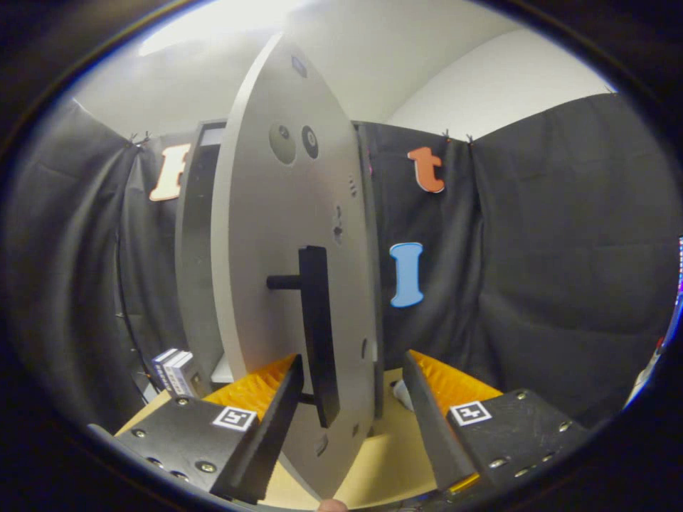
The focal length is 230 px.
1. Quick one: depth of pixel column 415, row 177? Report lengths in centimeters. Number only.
101.6
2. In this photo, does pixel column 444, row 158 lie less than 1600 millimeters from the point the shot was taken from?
yes
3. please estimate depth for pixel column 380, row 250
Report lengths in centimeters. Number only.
99.6
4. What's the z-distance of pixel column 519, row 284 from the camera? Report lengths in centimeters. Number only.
80.0
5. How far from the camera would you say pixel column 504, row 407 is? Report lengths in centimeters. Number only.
5.7
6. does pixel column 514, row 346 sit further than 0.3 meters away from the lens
yes
